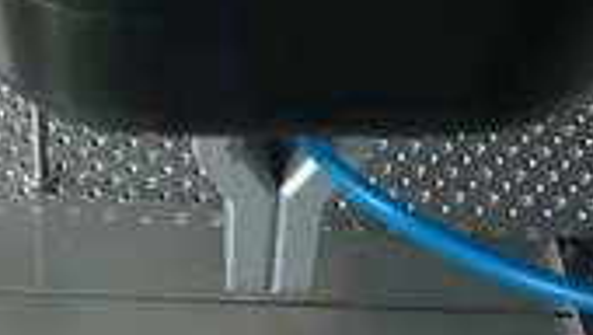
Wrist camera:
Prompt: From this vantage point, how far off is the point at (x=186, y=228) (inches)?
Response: 22.8 inches from the camera.

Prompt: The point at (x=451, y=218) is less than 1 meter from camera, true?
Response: yes

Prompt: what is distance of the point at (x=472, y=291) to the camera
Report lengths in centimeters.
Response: It's roughly 58.2 centimeters from the lens.

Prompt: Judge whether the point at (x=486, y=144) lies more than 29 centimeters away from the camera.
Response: yes

